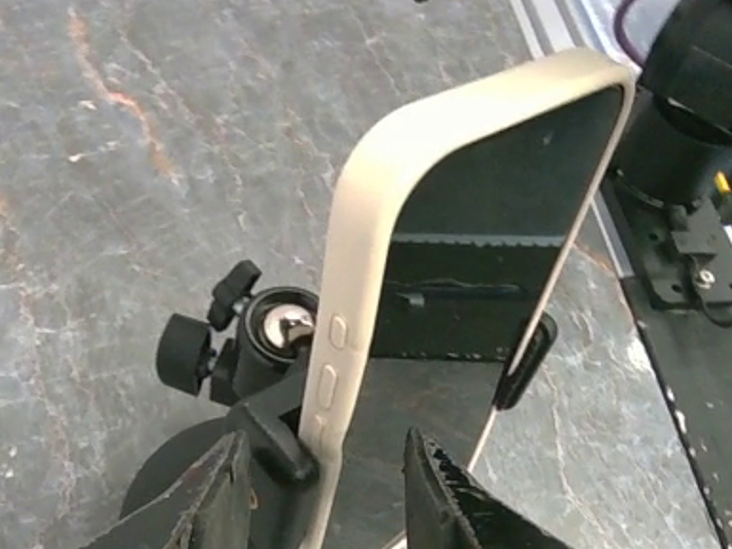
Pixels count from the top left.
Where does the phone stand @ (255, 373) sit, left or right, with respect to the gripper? My answer: left.
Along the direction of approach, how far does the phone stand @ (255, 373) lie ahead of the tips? Roughly 2.8 cm.
